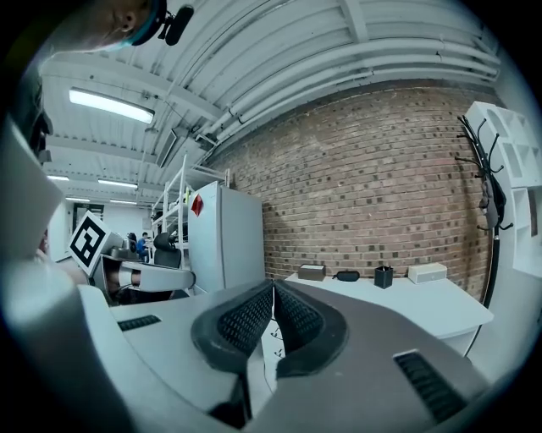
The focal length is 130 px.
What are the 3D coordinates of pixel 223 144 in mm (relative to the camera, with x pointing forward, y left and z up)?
(1917, 835, 1249)

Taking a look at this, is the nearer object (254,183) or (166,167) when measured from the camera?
(254,183)

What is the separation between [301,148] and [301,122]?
343mm

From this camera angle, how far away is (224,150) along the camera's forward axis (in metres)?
1.900

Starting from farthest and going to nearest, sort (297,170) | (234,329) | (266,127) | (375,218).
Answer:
1. (266,127)
2. (297,170)
3. (375,218)
4. (234,329)

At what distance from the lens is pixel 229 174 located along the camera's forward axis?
63.81 inches

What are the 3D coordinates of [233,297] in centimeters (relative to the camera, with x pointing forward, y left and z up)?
(7.5, 2.6, -5.3)

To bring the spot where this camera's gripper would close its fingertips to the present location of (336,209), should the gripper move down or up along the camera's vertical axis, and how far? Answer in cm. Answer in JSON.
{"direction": "up", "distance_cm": 12.1}

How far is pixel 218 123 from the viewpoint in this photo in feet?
4.322

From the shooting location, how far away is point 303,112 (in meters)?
1.157

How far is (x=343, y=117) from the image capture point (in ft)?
3.047

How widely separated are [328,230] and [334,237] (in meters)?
0.077

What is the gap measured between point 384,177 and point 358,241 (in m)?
0.536

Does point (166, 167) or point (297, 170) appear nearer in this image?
point (297, 170)

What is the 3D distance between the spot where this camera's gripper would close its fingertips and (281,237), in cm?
113.9

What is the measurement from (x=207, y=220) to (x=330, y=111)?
151.3cm

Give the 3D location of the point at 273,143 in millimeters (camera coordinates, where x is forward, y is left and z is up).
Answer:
(1347, -7, 855)

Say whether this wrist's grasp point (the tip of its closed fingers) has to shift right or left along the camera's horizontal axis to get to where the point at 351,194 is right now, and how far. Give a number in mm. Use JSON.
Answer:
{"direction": "right", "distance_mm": 619}

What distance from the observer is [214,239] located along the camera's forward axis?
0.830 meters

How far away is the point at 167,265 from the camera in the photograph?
948 millimetres

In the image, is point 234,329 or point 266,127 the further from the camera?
point 266,127

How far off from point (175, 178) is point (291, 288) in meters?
1.817

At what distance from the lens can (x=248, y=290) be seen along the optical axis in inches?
3.51

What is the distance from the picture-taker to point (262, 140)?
1.451 m

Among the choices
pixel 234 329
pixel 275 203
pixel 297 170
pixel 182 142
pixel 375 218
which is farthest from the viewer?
pixel 182 142

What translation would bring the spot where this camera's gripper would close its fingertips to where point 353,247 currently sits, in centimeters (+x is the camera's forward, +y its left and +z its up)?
(77.4, -62.5, -17.6)

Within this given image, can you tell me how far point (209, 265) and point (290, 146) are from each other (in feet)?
4.365
